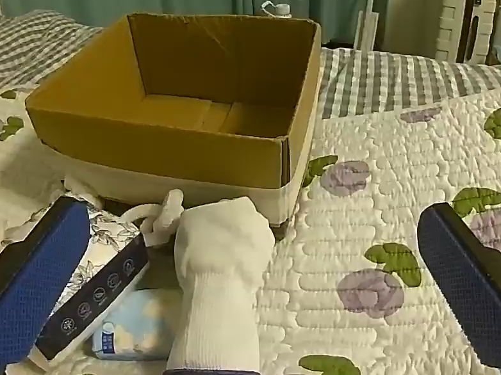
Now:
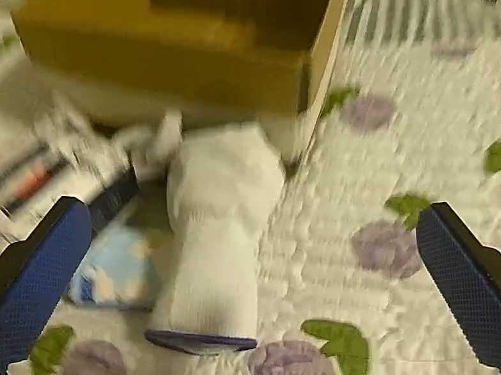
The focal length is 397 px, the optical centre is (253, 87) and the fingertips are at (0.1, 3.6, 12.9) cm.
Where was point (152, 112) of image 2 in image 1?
[157, 192]
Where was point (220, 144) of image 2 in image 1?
[217, 212]
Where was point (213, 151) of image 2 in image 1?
[211, 218]
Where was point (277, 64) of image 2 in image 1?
[260, 146]
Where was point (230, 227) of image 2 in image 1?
[231, 281]
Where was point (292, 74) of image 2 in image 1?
[274, 153]
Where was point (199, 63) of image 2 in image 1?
[194, 148]
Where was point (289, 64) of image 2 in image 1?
[271, 145]
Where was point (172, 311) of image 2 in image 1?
[185, 352]
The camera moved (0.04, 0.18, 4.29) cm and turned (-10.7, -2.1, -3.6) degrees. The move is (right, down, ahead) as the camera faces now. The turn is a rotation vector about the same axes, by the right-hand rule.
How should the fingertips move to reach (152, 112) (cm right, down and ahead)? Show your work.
In image 1: (157, 192)
Lens distortion: too large to triangulate
Depth ≈ 25.8 cm
Right of the camera ≈ -6.7 cm
Down from the camera ≈ 1.7 cm
Offset = (right, down, depth) - fingertips = (-6.7, 1.7, 25.8) - (0.1, 3.6, 12.9) = (-6.8, -1.9, 12.9) cm
If I closed now, would that point be between the fingertips? no
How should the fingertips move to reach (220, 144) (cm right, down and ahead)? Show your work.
In image 1: (217, 212)
Lens distortion: too large to triangulate
Depth ≈ 21.4 cm
Right of the camera = (x - centre x) × depth / focal length = (220 - 253) × 21.4 / 397 = -1.8 cm
Down from the camera = (y - centre y) × depth / focal length = (144 - 87) × 21.4 / 397 = 3.1 cm
Offset = (right, down, depth) - fingertips = (-1.8, 3.1, 21.4) - (0.1, 3.6, 12.9) = (-1.9, -0.5, 8.5) cm
If I closed now, would that point be between the fingertips? no
